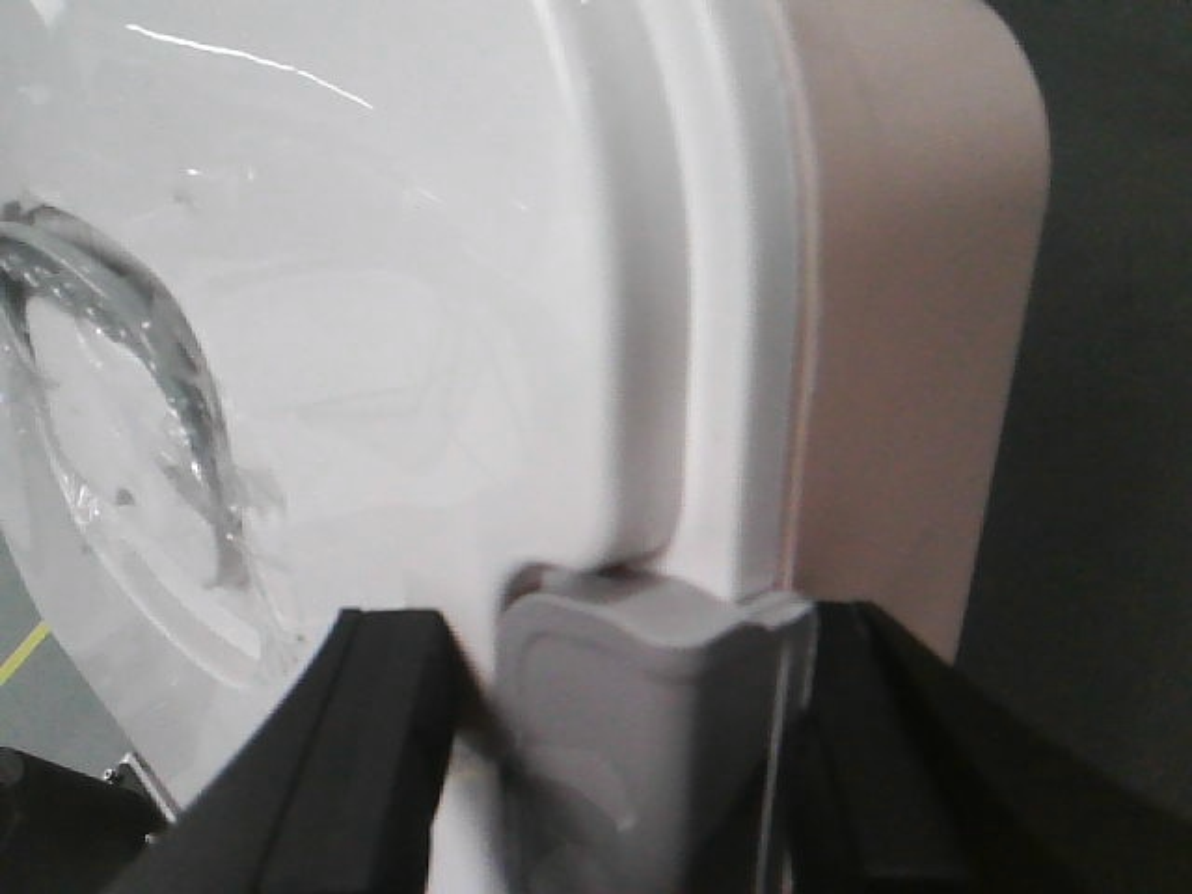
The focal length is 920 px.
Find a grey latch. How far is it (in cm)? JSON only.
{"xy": [647, 690], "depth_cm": 8.2}
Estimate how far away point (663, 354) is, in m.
0.08
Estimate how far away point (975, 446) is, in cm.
10.7
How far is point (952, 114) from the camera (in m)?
0.09
